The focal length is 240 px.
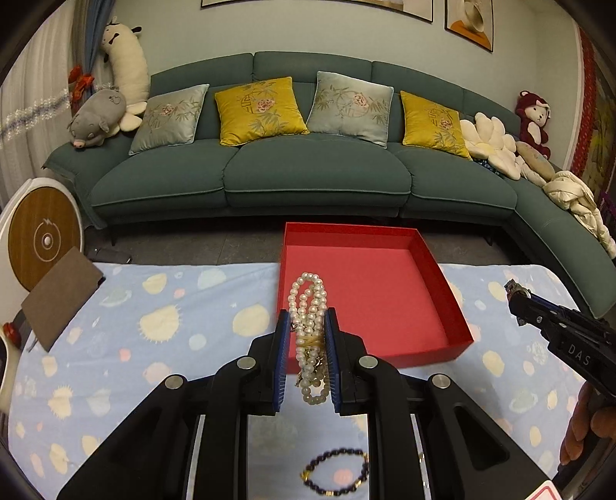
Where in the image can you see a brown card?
(62, 296)

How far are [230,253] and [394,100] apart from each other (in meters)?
1.221

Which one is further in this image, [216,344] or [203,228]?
[203,228]

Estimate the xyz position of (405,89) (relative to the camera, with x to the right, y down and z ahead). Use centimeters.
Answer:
(58.8, -103.9, 110.8)

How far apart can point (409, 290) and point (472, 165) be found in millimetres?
1055

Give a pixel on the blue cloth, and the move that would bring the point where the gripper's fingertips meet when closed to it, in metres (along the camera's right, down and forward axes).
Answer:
(162, 331), offset (-0.204, 0.067, 0.145)

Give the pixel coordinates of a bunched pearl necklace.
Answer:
[308,296]

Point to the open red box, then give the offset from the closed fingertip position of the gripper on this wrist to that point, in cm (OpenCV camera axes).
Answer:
[454, 339], offset (20.3, 7.8, 14.5)

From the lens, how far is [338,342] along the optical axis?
88 mm

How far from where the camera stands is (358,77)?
43.38 inches

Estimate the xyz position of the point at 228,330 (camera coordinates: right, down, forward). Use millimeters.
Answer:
(-106, 95, 293)

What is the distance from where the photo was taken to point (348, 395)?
0.207 ft

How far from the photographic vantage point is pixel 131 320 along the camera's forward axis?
278 millimetres

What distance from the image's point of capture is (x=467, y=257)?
3.459 ft

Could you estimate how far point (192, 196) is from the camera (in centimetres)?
78.9

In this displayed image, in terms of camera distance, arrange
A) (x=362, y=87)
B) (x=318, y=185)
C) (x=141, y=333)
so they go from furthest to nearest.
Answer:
(x=362, y=87) → (x=318, y=185) → (x=141, y=333)

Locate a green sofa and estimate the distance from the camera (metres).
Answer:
(308,173), 0.801 metres

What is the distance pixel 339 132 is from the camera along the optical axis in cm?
106.2

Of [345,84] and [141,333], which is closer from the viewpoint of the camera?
[141,333]

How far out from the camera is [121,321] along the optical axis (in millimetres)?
274

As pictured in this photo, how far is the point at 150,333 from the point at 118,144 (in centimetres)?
123.4

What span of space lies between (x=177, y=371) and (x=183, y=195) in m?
0.729

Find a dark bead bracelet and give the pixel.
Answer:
(335,473)
